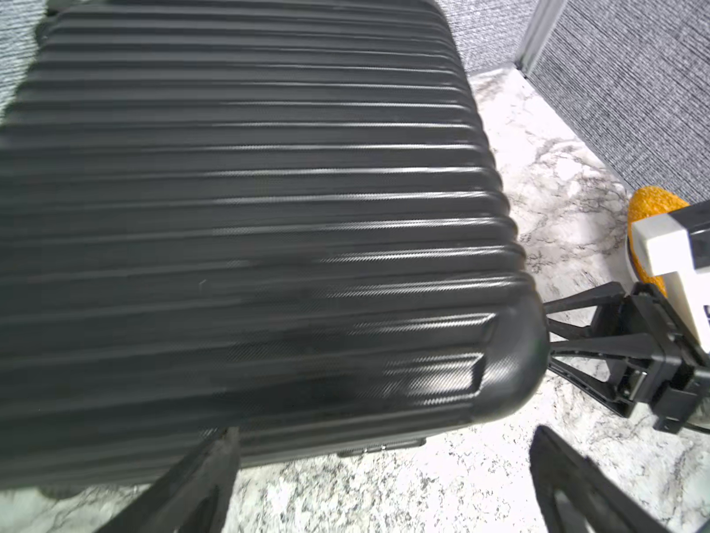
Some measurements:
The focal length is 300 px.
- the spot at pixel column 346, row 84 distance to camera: 21.8 centimeters
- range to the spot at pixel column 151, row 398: 14.0 centimeters
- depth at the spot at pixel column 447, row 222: 18.0 centimeters
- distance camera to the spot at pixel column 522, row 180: 47.3 centimeters
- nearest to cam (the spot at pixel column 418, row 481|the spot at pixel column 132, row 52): the spot at pixel column 132, row 52
